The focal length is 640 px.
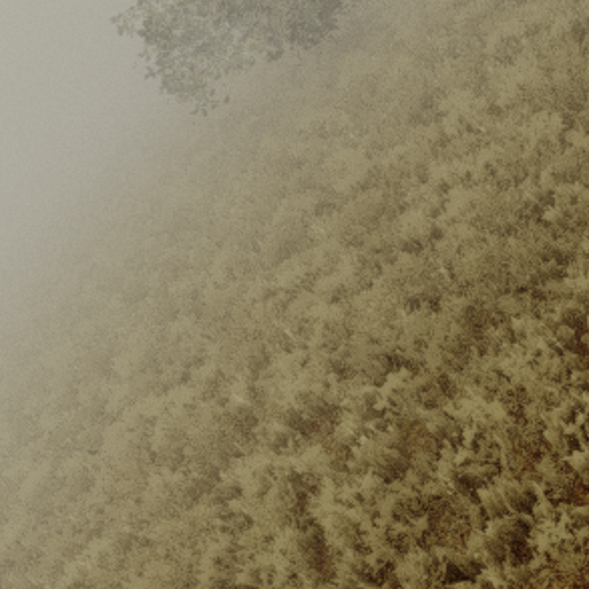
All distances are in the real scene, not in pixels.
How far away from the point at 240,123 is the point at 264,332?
10979mm

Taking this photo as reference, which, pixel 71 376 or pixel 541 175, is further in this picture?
pixel 71 376

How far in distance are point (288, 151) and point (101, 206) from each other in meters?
14.8

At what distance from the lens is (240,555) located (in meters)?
5.61

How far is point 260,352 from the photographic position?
7.96m

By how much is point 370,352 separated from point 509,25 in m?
6.00

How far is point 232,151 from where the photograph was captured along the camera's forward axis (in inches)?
713

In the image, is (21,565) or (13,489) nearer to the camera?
(21,565)

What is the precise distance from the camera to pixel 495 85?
829 centimetres

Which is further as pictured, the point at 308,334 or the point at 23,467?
the point at 23,467

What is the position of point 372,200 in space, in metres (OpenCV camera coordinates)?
(1.05, -1.22, 8.47)

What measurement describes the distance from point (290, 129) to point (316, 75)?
303cm

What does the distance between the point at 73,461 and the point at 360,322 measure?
5375 mm

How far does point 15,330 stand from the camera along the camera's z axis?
70.4ft

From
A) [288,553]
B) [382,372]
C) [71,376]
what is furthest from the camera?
[71,376]

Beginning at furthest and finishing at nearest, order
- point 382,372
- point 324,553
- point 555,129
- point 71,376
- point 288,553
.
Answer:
point 71,376 > point 555,129 > point 382,372 > point 324,553 > point 288,553

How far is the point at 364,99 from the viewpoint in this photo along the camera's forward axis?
12093mm

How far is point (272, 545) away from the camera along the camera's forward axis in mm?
5263

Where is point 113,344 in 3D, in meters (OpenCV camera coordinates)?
(-3.48, 1.02, 12.79)

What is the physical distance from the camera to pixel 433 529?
15.7ft

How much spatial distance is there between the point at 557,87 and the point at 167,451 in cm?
625

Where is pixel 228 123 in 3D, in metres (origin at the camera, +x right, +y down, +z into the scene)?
(-1.91, -5.03, 19.70)
